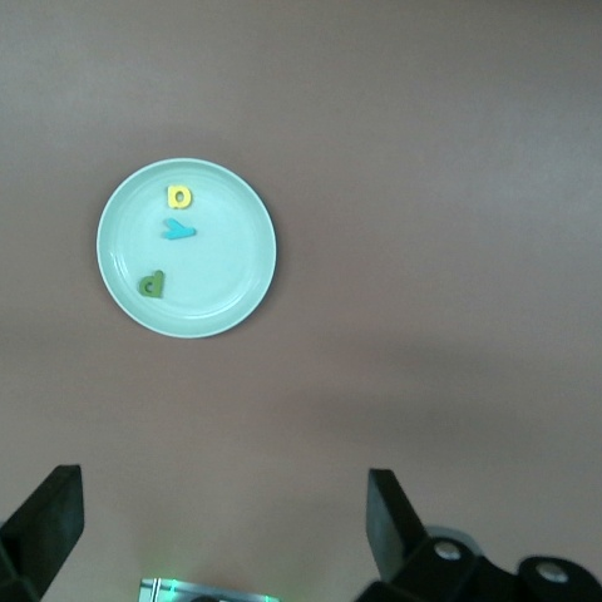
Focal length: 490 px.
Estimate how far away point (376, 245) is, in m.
0.562
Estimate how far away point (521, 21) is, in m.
0.511
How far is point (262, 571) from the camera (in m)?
0.657
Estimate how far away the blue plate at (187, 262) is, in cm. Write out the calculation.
True size: about 20.0 cm
Edge pixels: (186, 158), (186, 336)
Size in pixels = 336 - 158 = 178 px
Distance from the camera = focal length * true size / size in pixels = 490 * 20.0 / 178 = 55.1 cm
